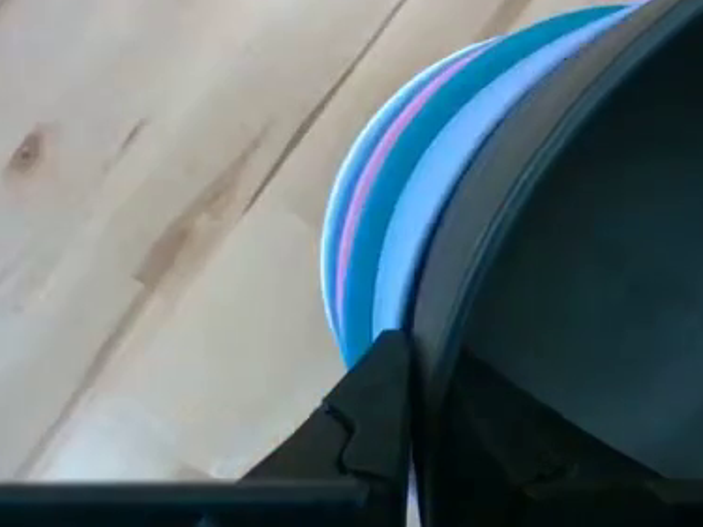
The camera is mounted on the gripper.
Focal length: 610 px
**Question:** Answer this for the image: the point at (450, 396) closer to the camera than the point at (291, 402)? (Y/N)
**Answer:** Y

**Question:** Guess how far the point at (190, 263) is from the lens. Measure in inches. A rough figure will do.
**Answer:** ~11 inches

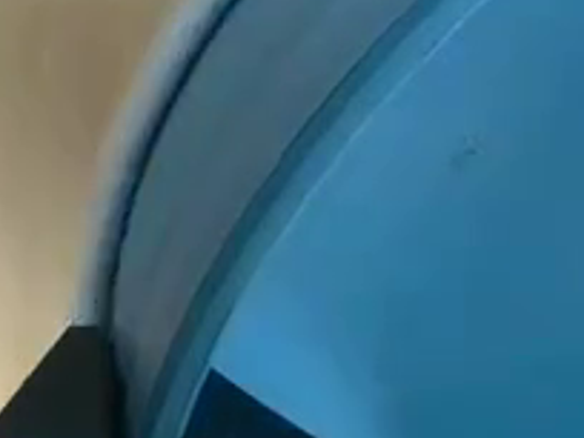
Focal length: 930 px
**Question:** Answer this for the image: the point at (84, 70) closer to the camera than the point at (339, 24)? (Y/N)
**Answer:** N

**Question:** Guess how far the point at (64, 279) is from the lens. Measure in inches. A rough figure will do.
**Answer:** ~7 inches

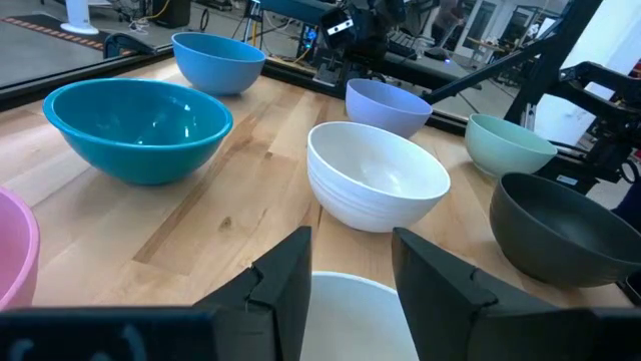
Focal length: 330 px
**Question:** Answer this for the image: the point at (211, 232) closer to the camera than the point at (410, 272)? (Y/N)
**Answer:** N

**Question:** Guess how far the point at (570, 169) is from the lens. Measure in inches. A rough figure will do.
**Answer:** ~28 inches

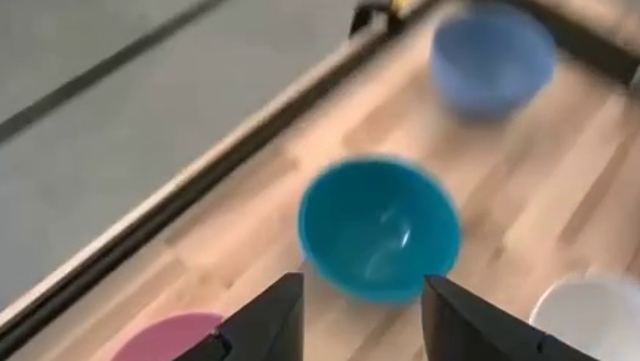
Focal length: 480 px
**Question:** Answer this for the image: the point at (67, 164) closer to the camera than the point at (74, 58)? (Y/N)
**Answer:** Y

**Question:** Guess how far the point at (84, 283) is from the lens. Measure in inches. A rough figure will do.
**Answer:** ~19 inches

